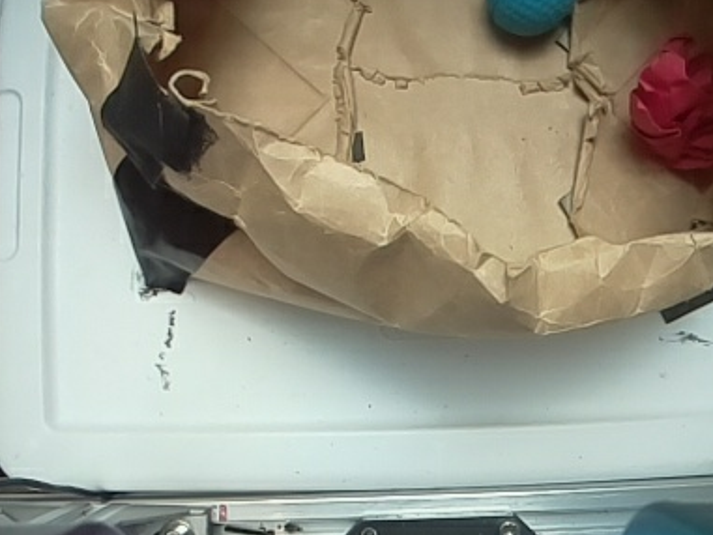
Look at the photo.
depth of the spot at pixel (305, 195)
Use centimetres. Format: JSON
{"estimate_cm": 18.5}
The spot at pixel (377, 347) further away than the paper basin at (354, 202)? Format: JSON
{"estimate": true}
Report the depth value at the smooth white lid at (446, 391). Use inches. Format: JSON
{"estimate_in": 10.7}
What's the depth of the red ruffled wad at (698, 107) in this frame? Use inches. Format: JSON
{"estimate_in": 10.3}
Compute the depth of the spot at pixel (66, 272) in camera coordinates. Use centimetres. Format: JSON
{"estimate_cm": 28.5}
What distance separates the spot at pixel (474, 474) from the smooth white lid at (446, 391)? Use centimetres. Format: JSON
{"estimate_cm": 3.9}
